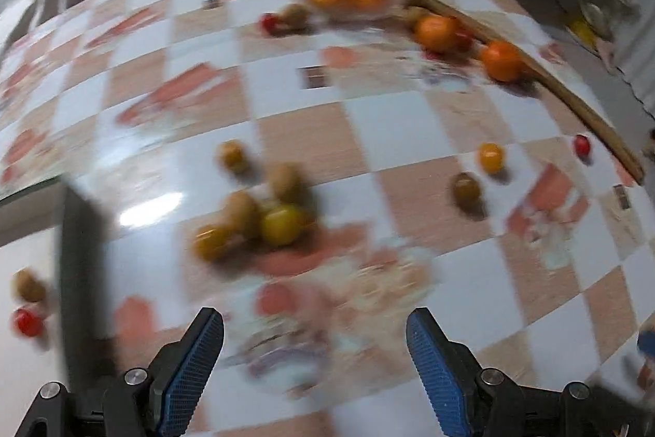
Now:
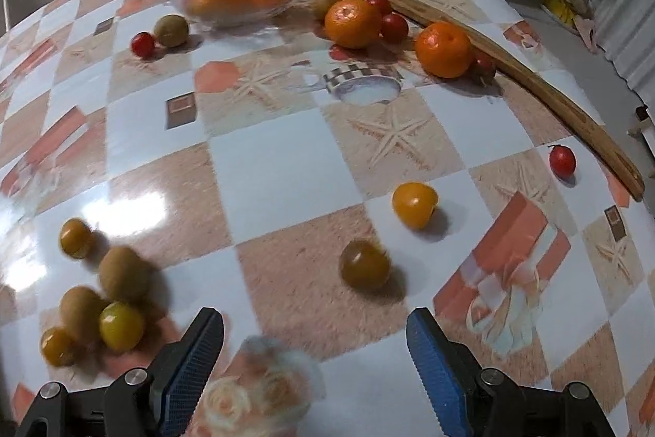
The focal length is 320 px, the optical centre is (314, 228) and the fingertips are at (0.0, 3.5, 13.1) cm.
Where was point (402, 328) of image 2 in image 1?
[490, 237]
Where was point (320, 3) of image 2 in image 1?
[411, 15]
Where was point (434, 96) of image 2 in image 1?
[494, 93]
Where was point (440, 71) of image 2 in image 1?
[498, 76]
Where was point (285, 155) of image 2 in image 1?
[401, 118]
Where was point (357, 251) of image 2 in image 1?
[464, 179]
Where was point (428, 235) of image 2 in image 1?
[499, 180]
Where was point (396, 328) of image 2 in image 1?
[486, 237]
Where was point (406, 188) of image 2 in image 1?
[486, 147]
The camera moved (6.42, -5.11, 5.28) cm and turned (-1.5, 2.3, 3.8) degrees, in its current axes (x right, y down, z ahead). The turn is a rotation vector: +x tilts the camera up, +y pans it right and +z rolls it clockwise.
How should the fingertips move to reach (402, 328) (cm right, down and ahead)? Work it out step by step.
Match in image 1: (490, 237)
Lens distortion: significant, but it mostly cancels in the depth
Without the rotation = (490, 237) rotated by (1.5, -2.3, -3.8) degrees = (474, 218)
Disparity in y = 218 - 328 = -110 px
Pixels from centre = 218 - 228 = -10 px
Depth = (focal length * move down - pixels from centre * move ahead) / disparity = (320 * (-5.11) - (-10) * 5.28) / (-110) = (-1635.2 - (-52.8)) / (-110) = -1582.4 / (-110) = 14.4 cm
Right of the camera: about 4.3 cm
Down from the camera: about 4.8 cm
From the fingertips = (right, down, depth) - fingertips = (4.3, 4.8, 14.4) - (0.0, 3.5, 13.1) = (4.3, 1.3, 1.3) cm
If I closed now, would that point be between the fingertips? maybe
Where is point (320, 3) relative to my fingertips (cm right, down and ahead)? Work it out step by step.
Match in image 1: (411, 15)
Lens distortion: too large to triangulate
Depth by eye: about 18.5 cm
Right of the camera: about 0.4 cm
Down from the camera: about -15.8 cm
From the fingertips = (right, down, depth) - fingertips = (0.4, -15.8, 18.5) - (0.0, 3.5, 13.1) = (0.4, -19.3, 5.4) cm
If I closed now, would that point be between the fingertips? no
